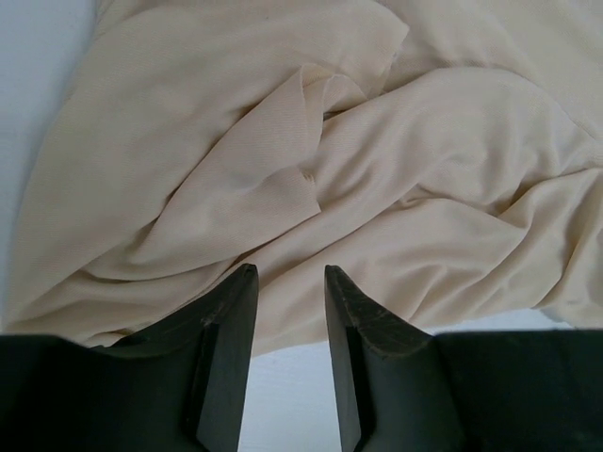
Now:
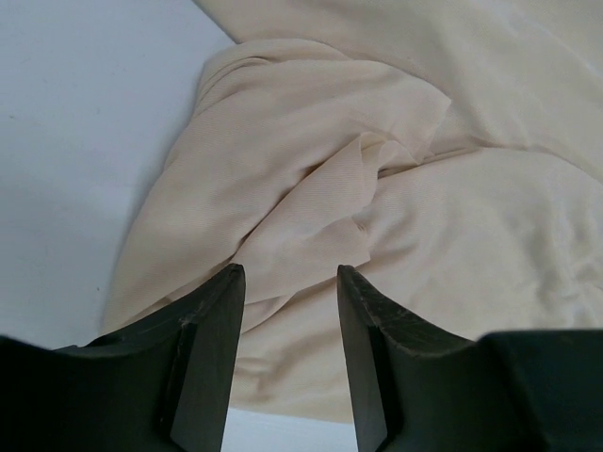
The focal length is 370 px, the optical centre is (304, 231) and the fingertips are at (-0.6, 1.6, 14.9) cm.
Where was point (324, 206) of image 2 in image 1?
[262, 155]
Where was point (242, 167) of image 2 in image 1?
[161, 107]
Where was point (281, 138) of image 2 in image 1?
[206, 71]
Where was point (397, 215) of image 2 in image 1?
[347, 160]
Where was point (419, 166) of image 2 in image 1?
[370, 100]
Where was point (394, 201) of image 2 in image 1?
[343, 142]
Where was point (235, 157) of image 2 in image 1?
[151, 95]
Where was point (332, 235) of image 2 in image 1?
[274, 187]
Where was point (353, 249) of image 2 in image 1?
[301, 201]
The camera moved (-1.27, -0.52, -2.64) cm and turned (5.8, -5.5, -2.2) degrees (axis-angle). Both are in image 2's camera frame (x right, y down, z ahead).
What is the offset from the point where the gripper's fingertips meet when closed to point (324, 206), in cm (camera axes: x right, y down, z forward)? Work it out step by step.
In image 1: (262, 155)
Lens distortion: small
With the camera's turn undone = (262, 155) rotated by (-5.8, 5.5, 2.2) degrees = (300, 193)
Disparity in x = 300 - 324 = -24 px
Pixels from centre = 300 - 304 = -4 px
Depth = (focal length · move right - pixels from centre · move ahead) / disparity = (370 · (-1.27) - (-4) · (-2.64)) / (-24) = (-469.9 - 10.56) / (-24) = -480.46 / (-24) = 20.0 cm
Right of the camera = (x - centre x) · depth / focal length = (324 - 304) · 20.0 / 370 = 1.1 cm
Down from the camera = (y - centre y) · depth / focal length = (206 - 231) · 20.0 / 370 = -1.4 cm
From the fingertips = (right, down, depth) - fingertips = (1.1, -1.4, 20.0) - (-0.6, 1.6, 14.9) = (1.7, -3.0, 5.1) cm
Would closing now pinch that exact spot? no
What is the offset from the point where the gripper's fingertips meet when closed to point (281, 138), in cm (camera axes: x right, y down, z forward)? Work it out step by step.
In image 1: (206, 71)
Lens distortion: small
With the camera's turn undone = (206, 71) rotated by (-5.8, 5.5, 2.2) degrees = (251, 114)
Disparity in x = 251 - 281 = -30 px
Pixels from centre = 251 - 304 = -53 px
Depth = (focal length · move right - pixels from centre · move ahead) / disparity = (370 · (-1.27) - (-53) · (-2.64)) / (-30) = (-469.9 - 139.92) / (-30) = -609.82 / (-30) = 20.3 cm
Right of the camera = (x - centre x) · depth / focal length = (281 - 304) · 20.3 / 370 = -1.3 cm
Down from the camera = (y - centre y) · depth / focal length = (138 - 231) · 20.3 / 370 = -5.1 cm
From the fingertips = (right, down, depth) - fingertips = (-1.3, -5.1, 20.3) - (-0.6, 1.6, 14.9) = (-0.7, -6.7, 5.4) cm
Would closing now pinch that exact spot? no
